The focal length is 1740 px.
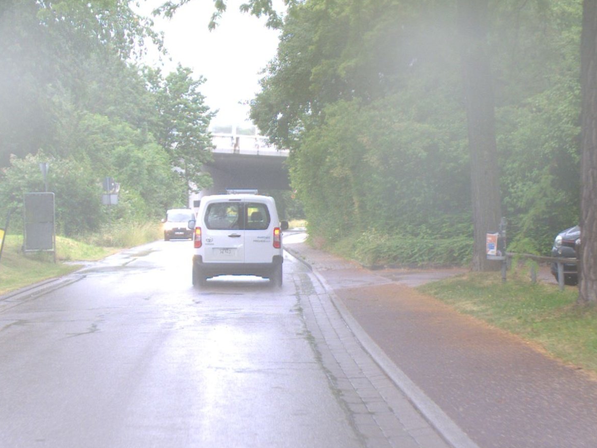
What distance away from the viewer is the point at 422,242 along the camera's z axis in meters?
41.6

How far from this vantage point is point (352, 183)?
186 ft

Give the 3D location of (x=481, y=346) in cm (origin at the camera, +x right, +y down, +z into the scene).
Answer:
(186, 123, 1766)

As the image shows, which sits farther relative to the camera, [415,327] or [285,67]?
[285,67]

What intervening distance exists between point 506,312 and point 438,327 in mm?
1765

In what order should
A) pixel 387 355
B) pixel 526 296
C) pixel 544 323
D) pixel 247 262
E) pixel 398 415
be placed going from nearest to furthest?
pixel 398 415
pixel 387 355
pixel 544 323
pixel 526 296
pixel 247 262

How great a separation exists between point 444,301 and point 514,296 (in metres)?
1.00

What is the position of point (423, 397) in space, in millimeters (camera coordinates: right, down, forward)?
(960, 1319, 13374)

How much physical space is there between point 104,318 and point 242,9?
13.4 meters

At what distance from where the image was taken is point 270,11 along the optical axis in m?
34.9

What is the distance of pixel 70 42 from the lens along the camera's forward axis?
41934mm

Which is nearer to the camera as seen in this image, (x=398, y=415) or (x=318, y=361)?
(x=398, y=415)

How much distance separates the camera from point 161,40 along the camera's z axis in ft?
155

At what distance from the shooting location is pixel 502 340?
713 inches

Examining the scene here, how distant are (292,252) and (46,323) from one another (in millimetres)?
11836

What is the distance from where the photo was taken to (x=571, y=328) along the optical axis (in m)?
18.0

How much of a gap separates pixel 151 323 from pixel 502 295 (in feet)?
18.5

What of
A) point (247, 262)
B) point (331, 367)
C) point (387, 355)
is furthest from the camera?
point (247, 262)

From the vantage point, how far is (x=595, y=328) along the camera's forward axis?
17763 millimetres

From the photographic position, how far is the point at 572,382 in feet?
46.1

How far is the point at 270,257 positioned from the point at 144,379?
18.8 m

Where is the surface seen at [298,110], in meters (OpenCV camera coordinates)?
(0.00, -3.94, 60.85)

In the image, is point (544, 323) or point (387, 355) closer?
point (387, 355)
